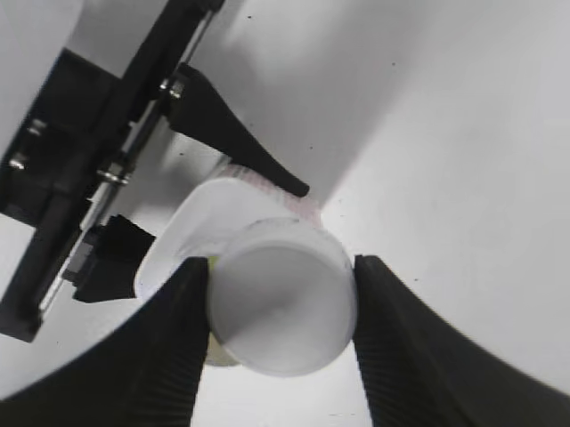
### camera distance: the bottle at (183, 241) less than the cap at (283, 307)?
no

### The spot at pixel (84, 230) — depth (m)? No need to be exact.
I'd say 0.18 m.

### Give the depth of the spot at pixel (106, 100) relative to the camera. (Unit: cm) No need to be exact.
I'd estimate 15 cm.

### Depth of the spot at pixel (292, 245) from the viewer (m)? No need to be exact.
I'd estimate 0.11 m.

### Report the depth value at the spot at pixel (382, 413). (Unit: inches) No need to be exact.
The spot at pixel (382, 413) sits about 4 in away.

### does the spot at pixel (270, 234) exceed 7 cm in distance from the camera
yes

